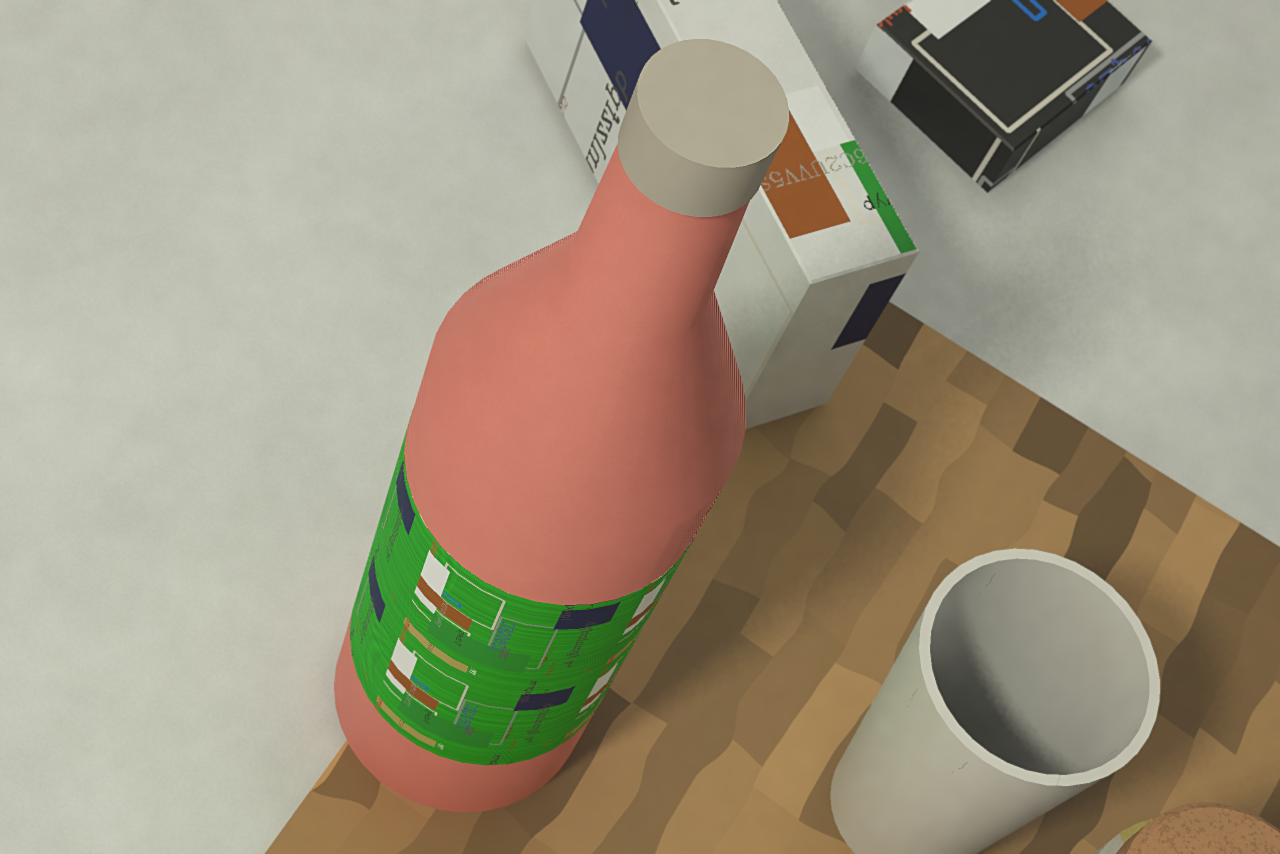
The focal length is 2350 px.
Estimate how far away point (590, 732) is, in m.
0.71
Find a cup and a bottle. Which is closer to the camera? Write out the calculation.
Cup: at (1014, 692), depth ≈ 68.8 cm
Bottle: at (561, 455), depth ≈ 51.3 cm
Comparison: 51.3 < 68.8
Answer: bottle
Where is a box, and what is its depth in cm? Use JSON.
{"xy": [999, 73], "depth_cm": 83.5}
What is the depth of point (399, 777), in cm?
67.5
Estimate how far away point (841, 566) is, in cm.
75.5
